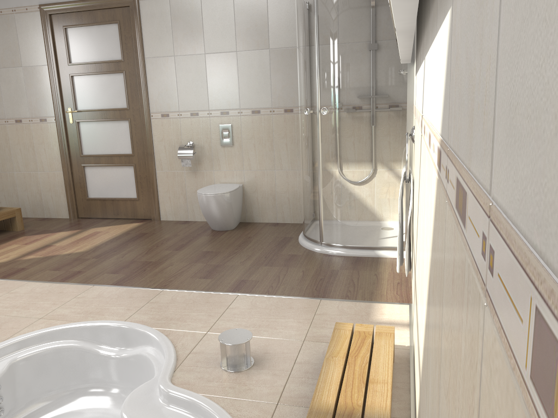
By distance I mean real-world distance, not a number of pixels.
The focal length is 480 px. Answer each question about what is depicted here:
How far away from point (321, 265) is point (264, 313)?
2.68ft

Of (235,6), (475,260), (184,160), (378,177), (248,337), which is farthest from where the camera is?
(184,160)

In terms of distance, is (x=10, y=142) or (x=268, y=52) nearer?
(x=268, y=52)

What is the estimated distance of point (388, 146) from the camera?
331cm

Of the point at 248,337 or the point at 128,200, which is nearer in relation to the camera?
the point at 248,337

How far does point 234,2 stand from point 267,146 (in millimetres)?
1276

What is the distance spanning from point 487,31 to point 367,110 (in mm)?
3079

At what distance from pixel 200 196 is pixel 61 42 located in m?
2.18

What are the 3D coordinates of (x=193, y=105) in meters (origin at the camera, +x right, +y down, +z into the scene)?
(-0.80, -0.96, 4.51)

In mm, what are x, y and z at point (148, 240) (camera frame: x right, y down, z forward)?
(-1127, 271, 4174)

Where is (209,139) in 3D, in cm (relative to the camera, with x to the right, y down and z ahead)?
(-65, -65, 455)

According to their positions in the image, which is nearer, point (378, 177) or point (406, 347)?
point (406, 347)

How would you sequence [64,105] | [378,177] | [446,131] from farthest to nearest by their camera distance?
[64,105] → [378,177] → [446,131]

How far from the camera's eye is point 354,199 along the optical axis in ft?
11.3

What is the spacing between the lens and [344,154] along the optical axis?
11.1ft

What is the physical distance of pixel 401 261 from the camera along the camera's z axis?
2972 mm

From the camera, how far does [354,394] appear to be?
5.40 feet

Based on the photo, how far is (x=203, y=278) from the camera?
10.5 ft

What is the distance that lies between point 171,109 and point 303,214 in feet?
5.62

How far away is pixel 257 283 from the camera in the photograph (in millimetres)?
3076

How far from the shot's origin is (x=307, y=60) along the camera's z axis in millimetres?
3441

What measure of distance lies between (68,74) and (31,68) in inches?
16.4

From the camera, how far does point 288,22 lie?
413 centimetres
